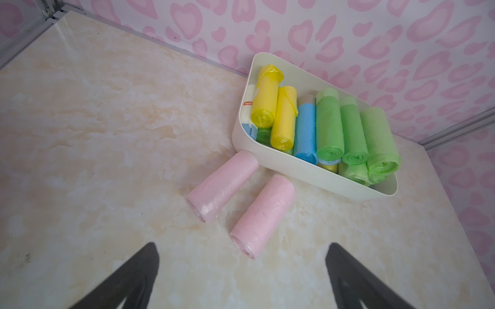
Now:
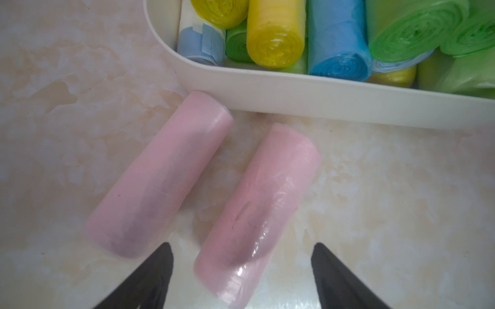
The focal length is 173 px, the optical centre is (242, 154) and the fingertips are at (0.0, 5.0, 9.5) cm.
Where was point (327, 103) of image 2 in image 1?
[300, 170]
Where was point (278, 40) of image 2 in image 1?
[284, 140]
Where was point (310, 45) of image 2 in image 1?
[295, 145]
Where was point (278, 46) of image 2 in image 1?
[283, 143]
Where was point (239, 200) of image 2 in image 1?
[258, 204]
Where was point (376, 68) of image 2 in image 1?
[320, 161]
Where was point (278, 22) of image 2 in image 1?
[286, 135]
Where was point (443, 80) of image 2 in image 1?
[344, 173]
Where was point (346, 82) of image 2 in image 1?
[308, 162]
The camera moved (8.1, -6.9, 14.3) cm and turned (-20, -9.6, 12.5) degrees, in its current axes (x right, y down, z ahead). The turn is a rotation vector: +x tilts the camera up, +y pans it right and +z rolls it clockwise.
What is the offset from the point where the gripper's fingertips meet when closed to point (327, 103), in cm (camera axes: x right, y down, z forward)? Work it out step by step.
In image 1: (300, 170)
Lens distortion: small, but non-square pixels can throw off triangulation
Depth by eye ~ 14.4 cm
Right of the camera ~ 7.1 cm
Down from the camera ~ -4.0 cm
From the fingertips = (right, down, depth) - fingertips = (7.1, -4.0, 14.4) - (0.0, 5.0, 9.5) = (7.1, -9.0, 4.9) cm
Between the fingers? no
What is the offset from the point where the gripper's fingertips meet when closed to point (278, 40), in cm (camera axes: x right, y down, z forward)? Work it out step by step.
In image 1: (284, 140)
Lens distortion: small
With the camera's turn undone = (284, 140) rotated by (20, 9.6, -12.5) degrees = (311, 58)
Shift in x = 311 - 278 = 33 px
Pixels from centre = 311 - 242 = 69 px
Depth = (focal length * move right - pixels from centre * move ahead) / shift = (173 * 8.1 - 69 * 14.3) / 33 = (1401.3 - 986.7) / 33 = 414.6 / 33 = 12.6 cm
Right of the camera ~ 2.6 cm
Down from the camera ~ -7.8 cm
From the fingertips = (right, down, depth) - fingertips = (2.6, -7.8, 12.6) - (0.0, 5.0, 9.5) = (2.6, -12.8, 3.1) cm
Between the fingers? no
